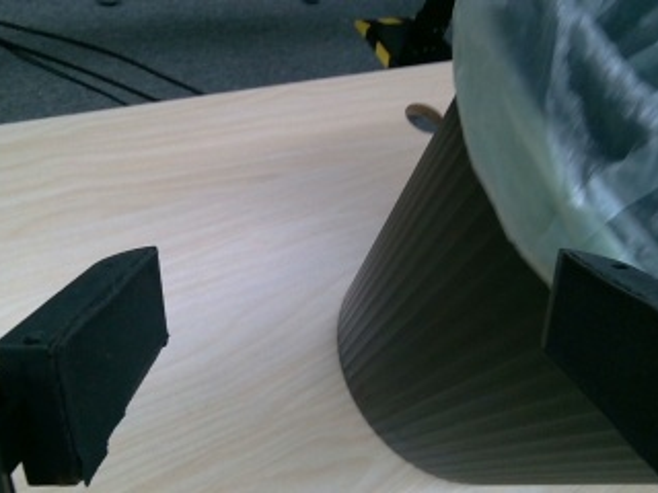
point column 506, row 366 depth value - 18 centimetres.
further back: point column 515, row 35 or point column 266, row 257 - Point column 266, row 257.
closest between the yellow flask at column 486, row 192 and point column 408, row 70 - Yellow flask not found.
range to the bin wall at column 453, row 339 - 20 centimetres.
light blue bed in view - 0.
